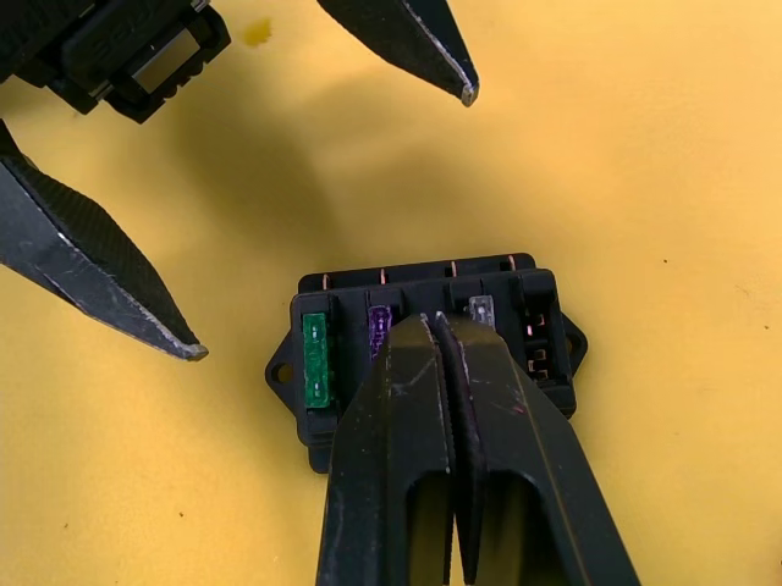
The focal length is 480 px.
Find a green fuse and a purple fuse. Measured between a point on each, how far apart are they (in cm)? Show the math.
Green fuse: pixel (315, 341), depth ~ 11.2 cm
Purple fuse: pixel (379, 311), depth ~ 11.6 cm
Difference across the image ~ 1.6 cm
Depth difference = 11.6 - 11.2 = 0.4 cm
Distance = sqrt(difference across the image**2 + depth difference**2) = sqrt(1.6**2 + 0.4**2) = 1.6 cm
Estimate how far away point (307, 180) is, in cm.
14.4
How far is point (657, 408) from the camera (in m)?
0.113
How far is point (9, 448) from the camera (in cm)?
12.1
